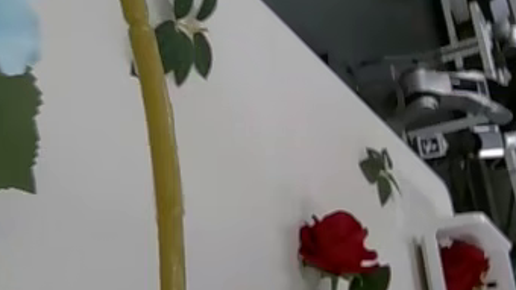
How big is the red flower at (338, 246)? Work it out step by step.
Real size ≈ 6.8 cm
Endpoints: (338, 211), (338, 275)
Apparent size = 275 − 211 = 64 px
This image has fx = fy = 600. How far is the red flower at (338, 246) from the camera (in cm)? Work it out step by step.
Distance from the camera = focal length × real size / apparent size = 600 × 6.8 / 64 = 63.8 cm
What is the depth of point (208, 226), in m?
0.526
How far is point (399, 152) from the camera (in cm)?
112.8
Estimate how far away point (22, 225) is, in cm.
36.1
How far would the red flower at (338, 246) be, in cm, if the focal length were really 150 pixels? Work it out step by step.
Distance from the camera = focal length × real size / apparent size = 150 × 6.8 / 64 = 15.9 cm
